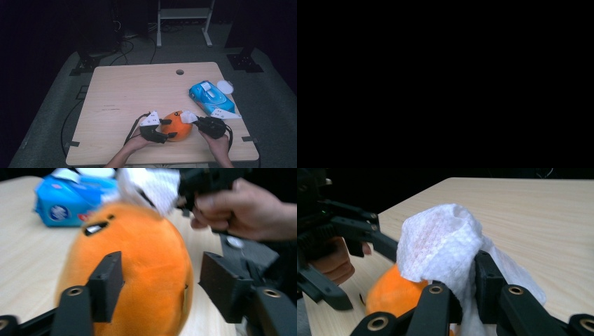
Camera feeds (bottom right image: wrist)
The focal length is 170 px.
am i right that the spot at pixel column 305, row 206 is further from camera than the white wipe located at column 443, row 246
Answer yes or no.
Yes

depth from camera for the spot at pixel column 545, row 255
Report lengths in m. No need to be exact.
Its depth is about 0.24 metres.

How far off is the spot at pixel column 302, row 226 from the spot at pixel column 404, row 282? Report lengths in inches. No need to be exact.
Best guess: 5 inches.

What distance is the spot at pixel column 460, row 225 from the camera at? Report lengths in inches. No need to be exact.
Estimated at 3 inches.

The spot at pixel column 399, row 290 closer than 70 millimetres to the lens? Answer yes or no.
No

